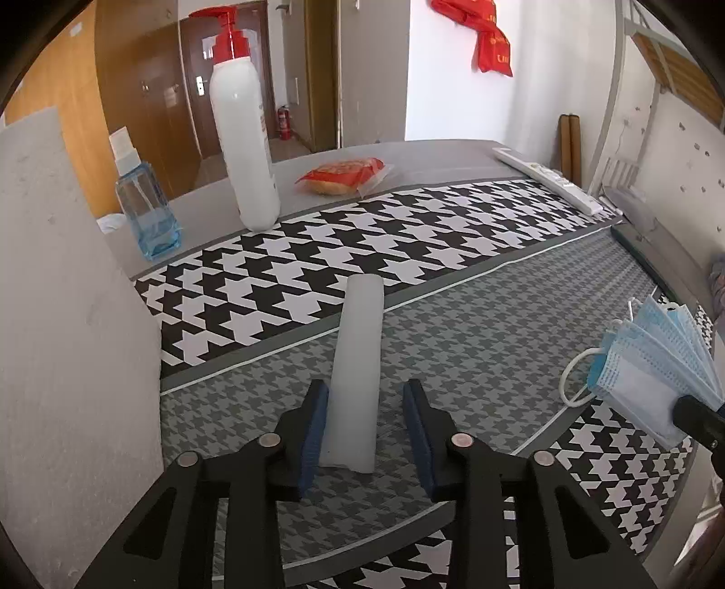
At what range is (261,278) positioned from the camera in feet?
0.596

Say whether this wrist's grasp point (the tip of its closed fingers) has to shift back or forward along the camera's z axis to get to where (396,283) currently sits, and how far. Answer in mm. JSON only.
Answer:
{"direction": "forward", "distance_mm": 45}

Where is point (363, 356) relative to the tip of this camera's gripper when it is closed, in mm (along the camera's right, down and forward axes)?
(0, -15, 3)

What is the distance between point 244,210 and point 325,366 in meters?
0.147

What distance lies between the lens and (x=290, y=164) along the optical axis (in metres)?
0.316

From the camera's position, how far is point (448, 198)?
25.4 centimetres

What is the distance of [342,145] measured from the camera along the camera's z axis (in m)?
1.756

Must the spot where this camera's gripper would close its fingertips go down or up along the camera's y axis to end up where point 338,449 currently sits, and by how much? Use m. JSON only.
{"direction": "down", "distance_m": 0.020}

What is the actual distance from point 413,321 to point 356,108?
5.739 feet

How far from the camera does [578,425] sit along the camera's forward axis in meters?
0.111

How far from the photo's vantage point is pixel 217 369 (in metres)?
0.137

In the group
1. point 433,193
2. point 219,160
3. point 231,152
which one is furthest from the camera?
point 219,160

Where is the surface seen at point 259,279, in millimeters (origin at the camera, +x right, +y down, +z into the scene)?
(-72, -25, 181)

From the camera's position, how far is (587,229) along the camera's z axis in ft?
0.788

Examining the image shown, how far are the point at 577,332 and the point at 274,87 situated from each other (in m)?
3.789

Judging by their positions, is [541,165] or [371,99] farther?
[371,99]

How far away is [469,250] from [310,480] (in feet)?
0.617

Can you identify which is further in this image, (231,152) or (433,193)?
(433,193)

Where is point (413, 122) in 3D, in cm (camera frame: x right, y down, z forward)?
(22.8, -89.1, 105.0)

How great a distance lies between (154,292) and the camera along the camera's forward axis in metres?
0.176

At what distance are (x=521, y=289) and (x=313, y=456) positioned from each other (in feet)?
0.556

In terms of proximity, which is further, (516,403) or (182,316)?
(182,316)

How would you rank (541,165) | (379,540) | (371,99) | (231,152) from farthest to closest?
(371,99) > (541,165) > (231,152) > (379,540)

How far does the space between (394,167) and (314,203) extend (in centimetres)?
12.7

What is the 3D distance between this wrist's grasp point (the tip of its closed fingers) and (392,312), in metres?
0.050

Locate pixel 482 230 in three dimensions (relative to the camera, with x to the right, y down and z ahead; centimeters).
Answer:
(10.1, -7.3, 21.7)

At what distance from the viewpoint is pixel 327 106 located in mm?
2006
